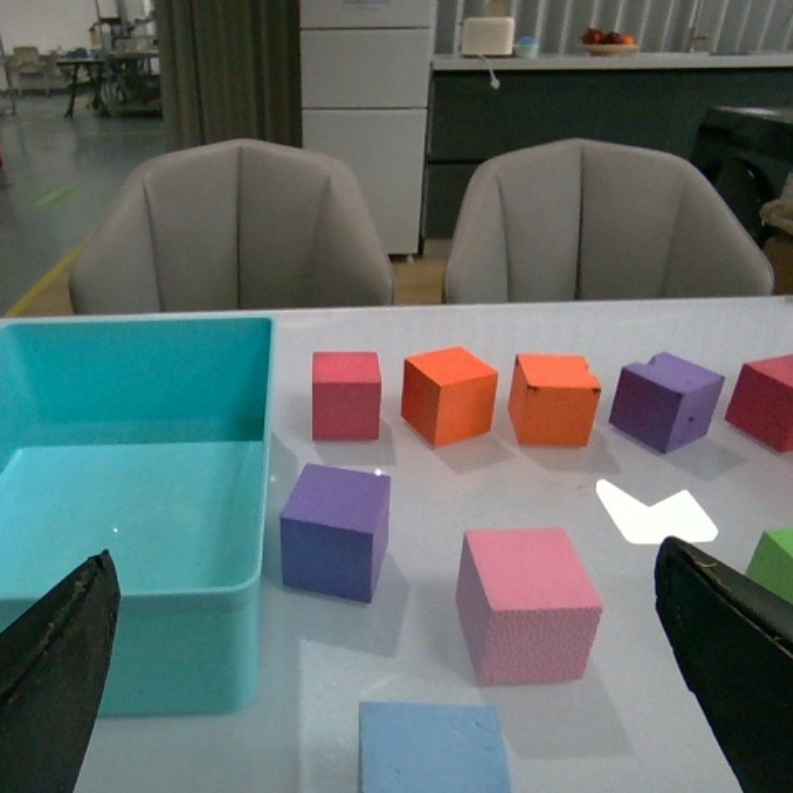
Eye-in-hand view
[request] Up or down relative to the camera picture to get the arm pointing at the teal bin located at <195, 646>?
Options: down | up
[reply] down
[request] The teal bin located at <195, 646>: left or right of the hand?
Options: right | left
[reply] left
[request] Depth estimate for the teal bin located at <195, 646>, please.
Options: 20 centimetres | 32 centimetres
[reply] 32 centimetres
